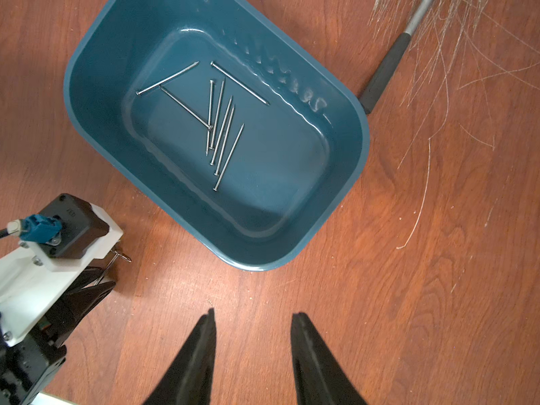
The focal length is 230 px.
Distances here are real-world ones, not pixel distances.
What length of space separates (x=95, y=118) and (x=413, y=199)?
357mm

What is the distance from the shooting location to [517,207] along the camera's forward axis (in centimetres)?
27.2

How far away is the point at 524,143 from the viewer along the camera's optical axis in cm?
26.7

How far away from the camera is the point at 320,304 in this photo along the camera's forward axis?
28.1 centimetres

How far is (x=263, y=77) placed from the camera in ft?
0.826

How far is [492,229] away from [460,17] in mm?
224

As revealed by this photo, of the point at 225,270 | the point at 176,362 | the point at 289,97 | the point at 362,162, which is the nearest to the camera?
the point at 176,362

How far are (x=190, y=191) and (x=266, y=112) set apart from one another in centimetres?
12.1

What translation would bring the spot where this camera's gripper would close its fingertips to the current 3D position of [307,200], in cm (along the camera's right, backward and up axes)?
(4.7, -16.8, 5.2)

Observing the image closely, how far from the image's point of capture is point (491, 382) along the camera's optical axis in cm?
29.1

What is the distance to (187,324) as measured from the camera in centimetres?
28.4

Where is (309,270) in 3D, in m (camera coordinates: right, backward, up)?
(0.046, -0.274, -0.075)

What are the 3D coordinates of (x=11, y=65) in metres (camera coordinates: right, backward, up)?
(-0.314, -0.257, 0.155)

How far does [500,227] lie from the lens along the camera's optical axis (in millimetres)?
274

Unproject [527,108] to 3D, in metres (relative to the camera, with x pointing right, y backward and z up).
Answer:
(0.285, -0.266, 0.097)

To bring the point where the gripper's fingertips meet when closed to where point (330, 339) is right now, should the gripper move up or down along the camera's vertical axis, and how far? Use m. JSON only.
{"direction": "down", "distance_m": 0.108}

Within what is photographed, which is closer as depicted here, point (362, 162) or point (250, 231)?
point (362, 162)

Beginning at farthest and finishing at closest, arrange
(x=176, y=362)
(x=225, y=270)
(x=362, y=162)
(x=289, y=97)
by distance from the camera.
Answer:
(x=225, y=270) → (x=289, y=97) → (x=362, y=162) → (x=176, y=362)

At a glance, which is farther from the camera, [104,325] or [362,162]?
[104,325]

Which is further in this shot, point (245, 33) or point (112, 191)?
point (112, 191)

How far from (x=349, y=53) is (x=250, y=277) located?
0.891 feet

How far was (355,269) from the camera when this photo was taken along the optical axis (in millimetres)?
276

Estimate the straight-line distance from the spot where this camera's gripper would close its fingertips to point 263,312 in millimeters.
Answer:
203

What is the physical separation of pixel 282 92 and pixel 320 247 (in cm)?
17.0

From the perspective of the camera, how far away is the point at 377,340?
0.287 meters

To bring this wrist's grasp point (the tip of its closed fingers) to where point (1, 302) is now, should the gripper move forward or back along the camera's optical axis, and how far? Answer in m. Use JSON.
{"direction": "forward", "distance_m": 0.042}

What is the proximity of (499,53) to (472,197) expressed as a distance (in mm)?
151
